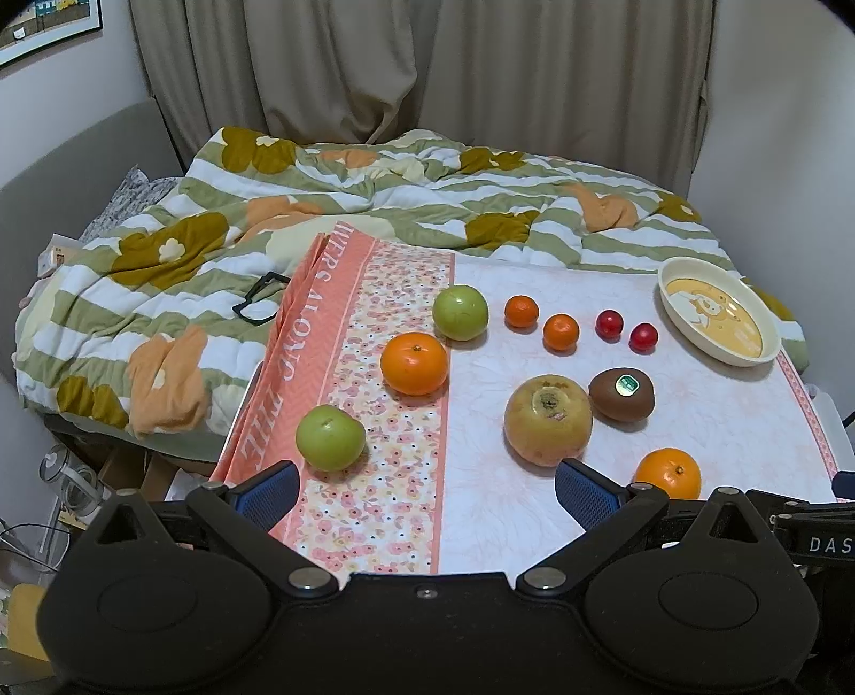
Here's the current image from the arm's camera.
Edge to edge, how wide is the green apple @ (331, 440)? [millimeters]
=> about 50mm
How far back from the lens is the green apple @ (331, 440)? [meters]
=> about 0.28m
